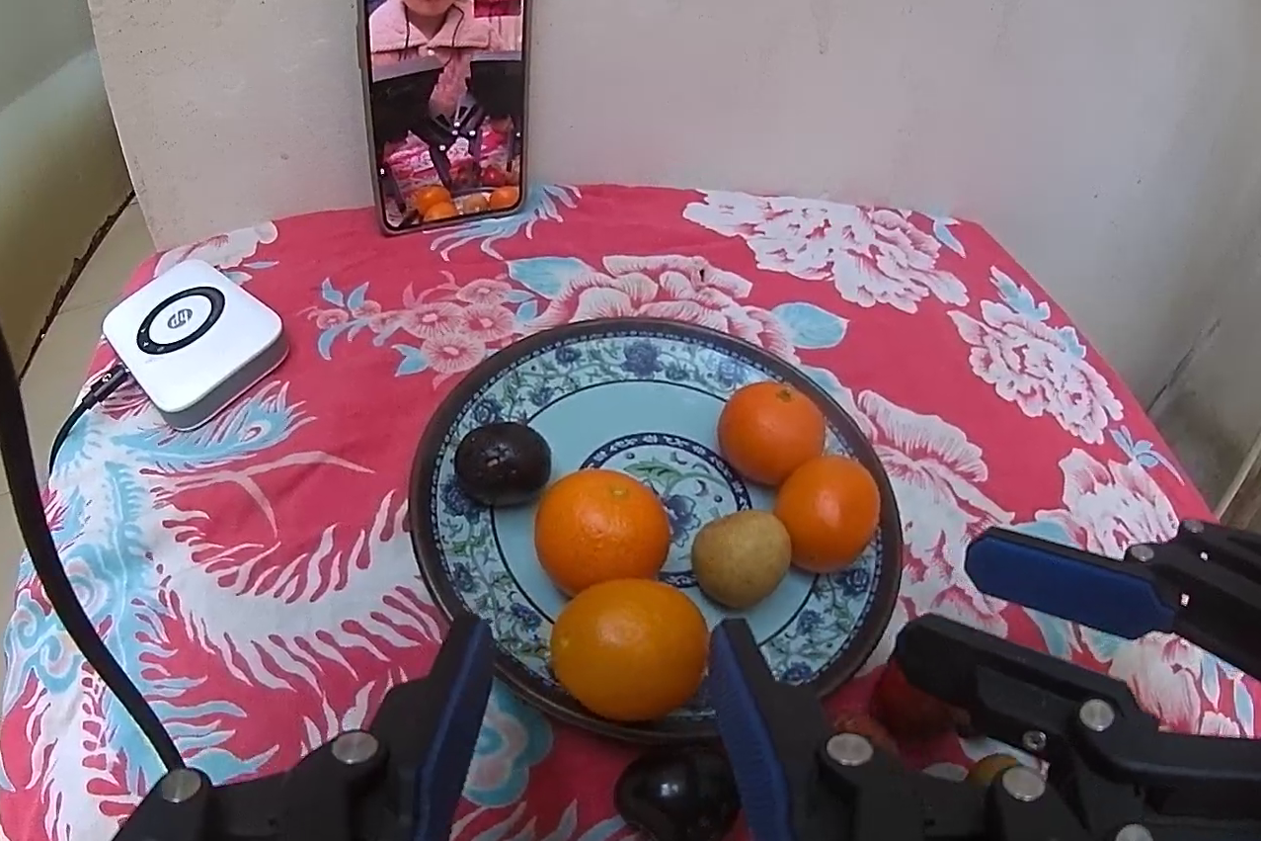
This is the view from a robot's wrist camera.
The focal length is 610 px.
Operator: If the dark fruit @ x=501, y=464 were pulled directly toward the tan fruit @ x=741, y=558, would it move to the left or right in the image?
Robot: right
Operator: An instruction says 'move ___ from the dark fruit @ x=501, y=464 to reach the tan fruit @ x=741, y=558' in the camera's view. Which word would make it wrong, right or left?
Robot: left
